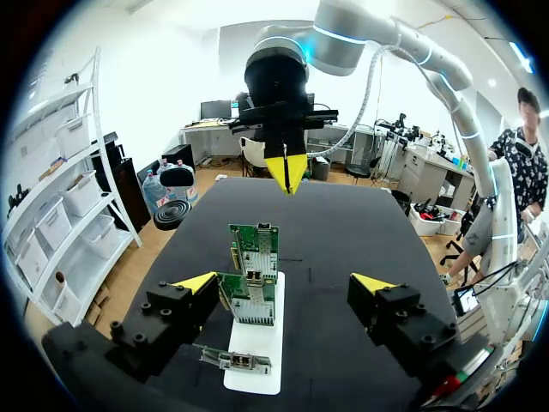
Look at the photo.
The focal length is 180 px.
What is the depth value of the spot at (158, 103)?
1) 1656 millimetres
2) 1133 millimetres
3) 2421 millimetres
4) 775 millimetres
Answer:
1
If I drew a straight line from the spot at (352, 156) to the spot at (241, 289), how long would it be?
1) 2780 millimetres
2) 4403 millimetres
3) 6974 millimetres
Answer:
1
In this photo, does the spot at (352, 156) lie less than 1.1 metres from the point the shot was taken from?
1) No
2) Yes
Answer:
1
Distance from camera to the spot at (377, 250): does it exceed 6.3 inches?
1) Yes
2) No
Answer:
1
